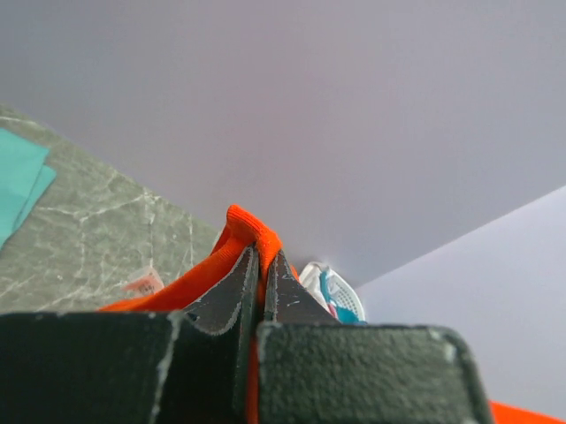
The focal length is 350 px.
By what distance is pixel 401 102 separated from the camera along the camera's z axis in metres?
0.66

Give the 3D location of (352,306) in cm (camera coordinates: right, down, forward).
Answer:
(21.9, 28.5, 107.2)

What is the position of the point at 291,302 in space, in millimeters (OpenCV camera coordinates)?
(2, 22, 87)

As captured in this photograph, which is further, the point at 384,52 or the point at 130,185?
the point at 130,185

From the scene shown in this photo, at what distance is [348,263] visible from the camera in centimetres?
103.1

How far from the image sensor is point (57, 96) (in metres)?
0.60

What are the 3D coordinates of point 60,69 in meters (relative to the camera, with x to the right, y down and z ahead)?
(-0.367, -0.241, 0.568)

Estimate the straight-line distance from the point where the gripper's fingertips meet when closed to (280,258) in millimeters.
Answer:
20

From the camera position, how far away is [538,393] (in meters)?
0.71

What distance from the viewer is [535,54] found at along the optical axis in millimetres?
615

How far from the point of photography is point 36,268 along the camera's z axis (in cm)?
49.8

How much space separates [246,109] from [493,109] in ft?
1.63

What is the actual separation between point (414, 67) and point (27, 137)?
691 mm

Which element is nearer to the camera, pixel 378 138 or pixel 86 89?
pixel 86 89

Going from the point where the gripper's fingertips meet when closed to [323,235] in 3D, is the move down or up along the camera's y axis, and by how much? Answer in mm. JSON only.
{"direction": "down", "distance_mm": 39}

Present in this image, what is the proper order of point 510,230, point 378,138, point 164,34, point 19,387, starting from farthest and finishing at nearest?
point 510,230
point 378,138
point 164,34
point 19,387

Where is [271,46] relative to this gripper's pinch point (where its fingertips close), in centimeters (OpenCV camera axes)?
(-1.2, -29.6, 42.1)

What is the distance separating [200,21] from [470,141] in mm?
591

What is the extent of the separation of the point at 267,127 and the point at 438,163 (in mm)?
399

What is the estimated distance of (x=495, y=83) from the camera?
64.8 centimetres

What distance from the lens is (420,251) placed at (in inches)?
40.01

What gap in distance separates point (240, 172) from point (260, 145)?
0.08 meters

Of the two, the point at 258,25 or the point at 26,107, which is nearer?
the point at 258,25

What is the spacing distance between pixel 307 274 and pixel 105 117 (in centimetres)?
62.6

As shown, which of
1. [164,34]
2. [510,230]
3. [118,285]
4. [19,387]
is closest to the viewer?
[19,387]

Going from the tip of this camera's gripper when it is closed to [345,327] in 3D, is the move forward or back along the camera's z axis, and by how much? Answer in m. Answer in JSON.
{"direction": "back", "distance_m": 0.116}

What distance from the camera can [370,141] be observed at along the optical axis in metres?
0.72
